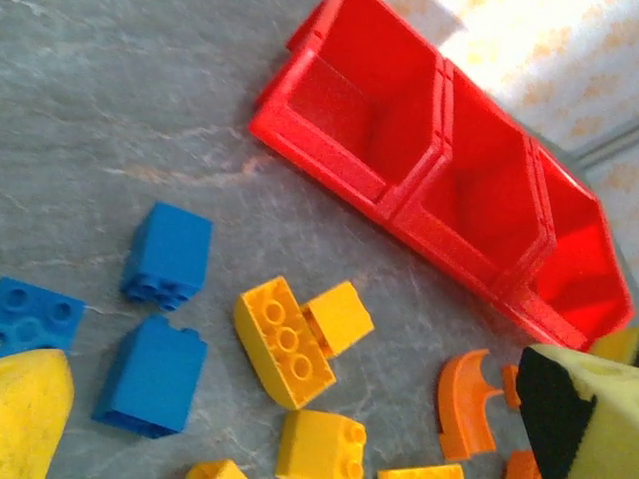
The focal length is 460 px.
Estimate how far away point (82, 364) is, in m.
0.202
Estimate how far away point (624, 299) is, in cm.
39.6
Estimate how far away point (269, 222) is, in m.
0.306
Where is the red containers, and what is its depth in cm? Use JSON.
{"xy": [442, 166], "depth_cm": 32.3}
